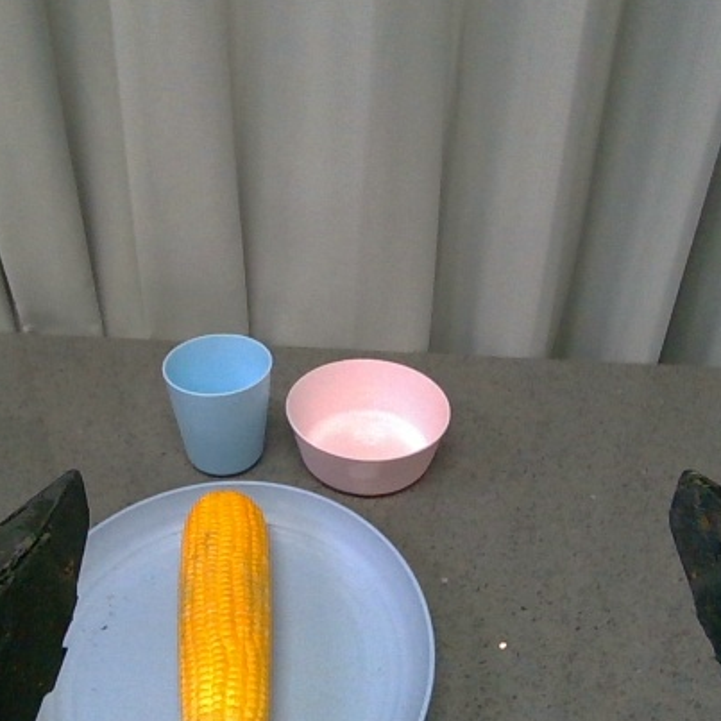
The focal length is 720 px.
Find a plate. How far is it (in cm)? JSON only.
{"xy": [351, 687], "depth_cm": 37.5}
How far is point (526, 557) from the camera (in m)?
0.458
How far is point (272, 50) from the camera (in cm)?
55.0
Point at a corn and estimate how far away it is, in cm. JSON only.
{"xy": [224, 575], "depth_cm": 38.7}
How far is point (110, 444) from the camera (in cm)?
56.2
